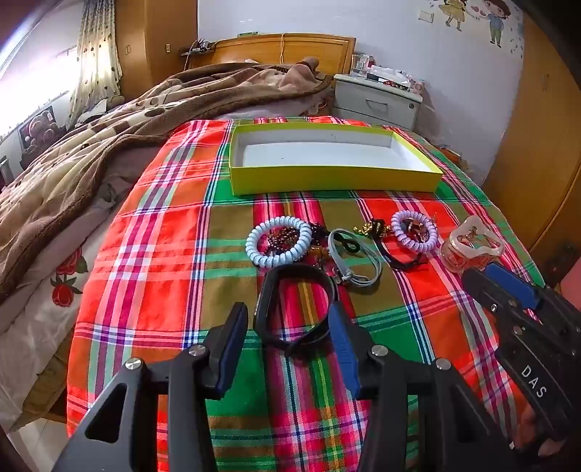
the point at x=455, y=334 depth - 13.1cm
the point at x=242, y=285 camera depth - 16.2cm
the point at x=455, y=334 → the point at x=219, y=355 length - 17.1cm
more remote of the point at x=306, y=100 and the point at x=277, y=356 - the point at x=306, y=100
3D dist the point at x=277, y=356 to the point at x=441, y=132 - 141.7cm
